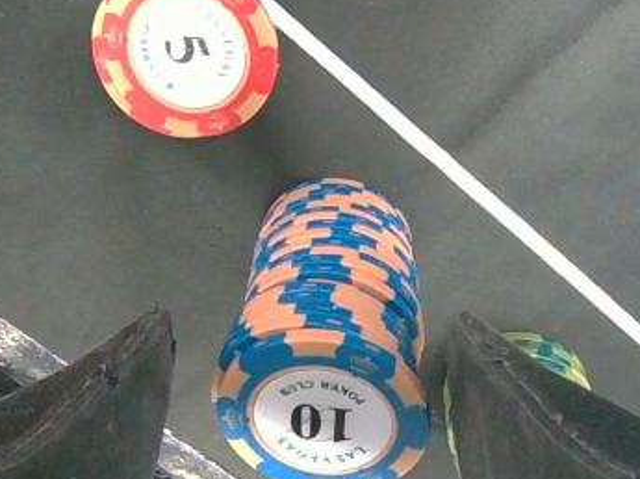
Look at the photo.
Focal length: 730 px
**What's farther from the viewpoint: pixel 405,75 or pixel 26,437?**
Pixel 405,75

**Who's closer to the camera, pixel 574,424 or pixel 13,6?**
Pixel 574,424

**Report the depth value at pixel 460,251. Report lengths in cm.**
19.0 cm

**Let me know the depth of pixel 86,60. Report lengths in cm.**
17.5 cm

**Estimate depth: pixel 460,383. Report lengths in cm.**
13.2 cm

